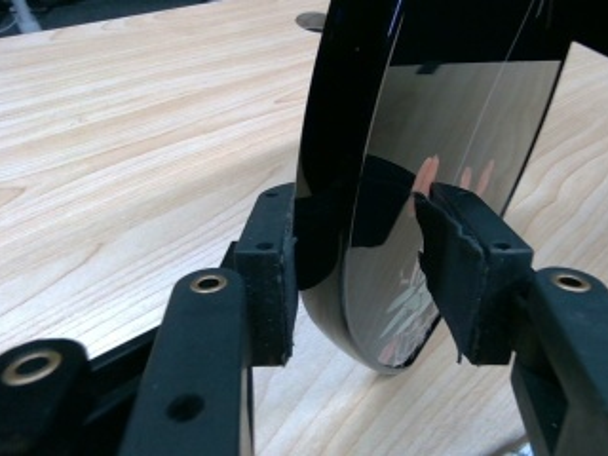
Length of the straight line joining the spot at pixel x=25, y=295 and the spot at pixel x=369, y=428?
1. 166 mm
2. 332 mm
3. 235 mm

1.

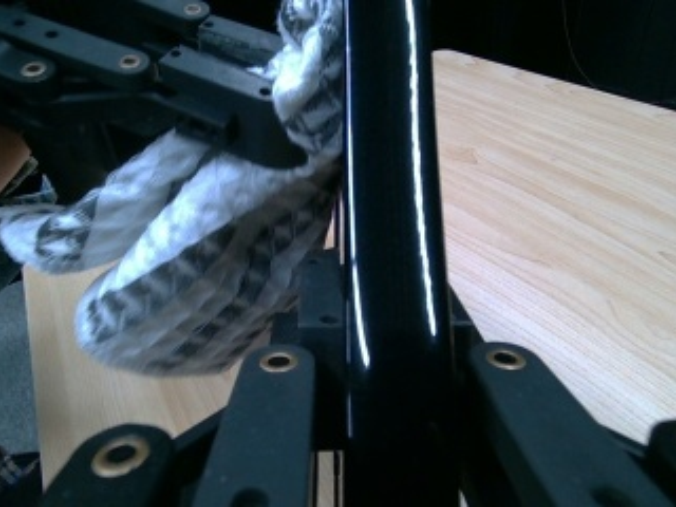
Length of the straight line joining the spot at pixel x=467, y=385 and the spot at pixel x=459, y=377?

3 mm

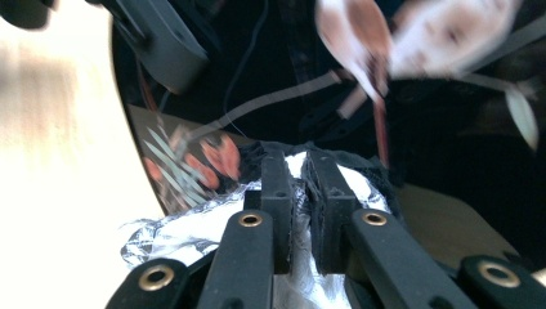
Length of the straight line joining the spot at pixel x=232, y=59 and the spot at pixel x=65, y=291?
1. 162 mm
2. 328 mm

1.

